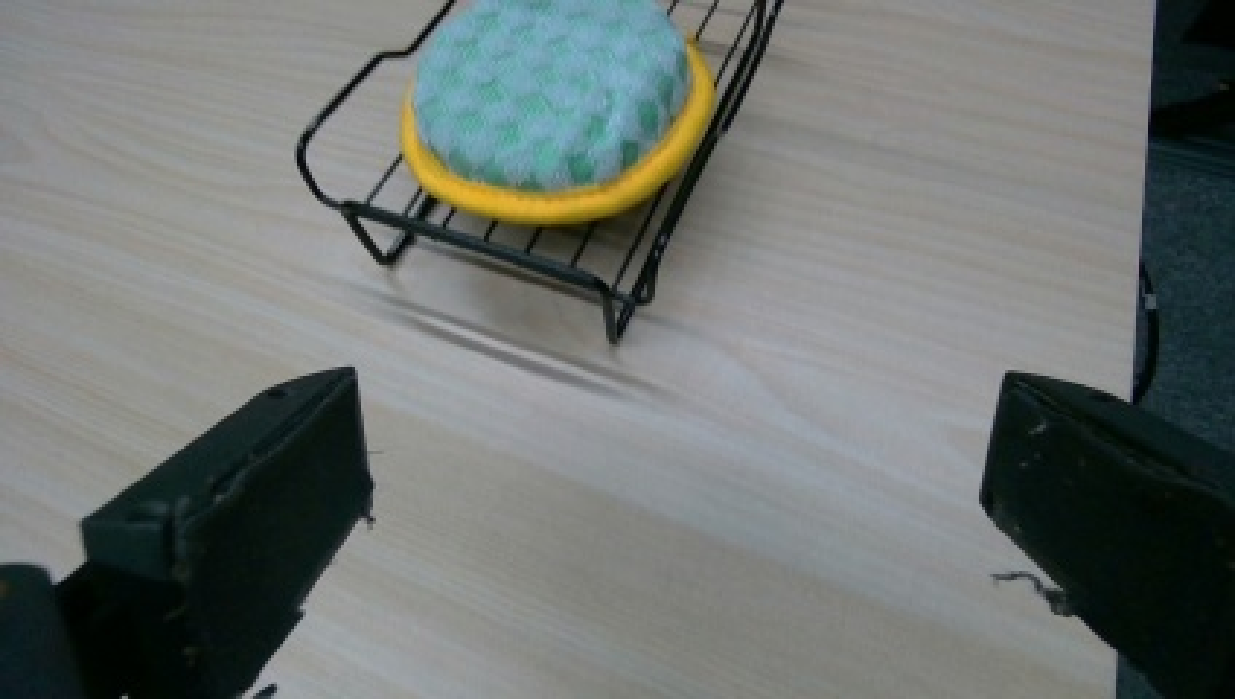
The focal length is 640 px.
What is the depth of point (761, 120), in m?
0.30
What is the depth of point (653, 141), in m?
0.22
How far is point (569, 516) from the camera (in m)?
0.22
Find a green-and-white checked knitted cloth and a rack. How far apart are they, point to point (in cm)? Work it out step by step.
Green-and-white checked knitted cloth: at (551, 91), depth: about 22.4 cm
Rack: at (618, 263), depth: about 26.8 cm
Difference in the image plane: about 6.0 cm
Depth difference = 26.8 - 22.4 = 4.4 cm
Total distance = sqrt(difference in the image plane^2 + depth difference^2) = sqrt(6.0^2 + 4.4^2) = 7.4 cm
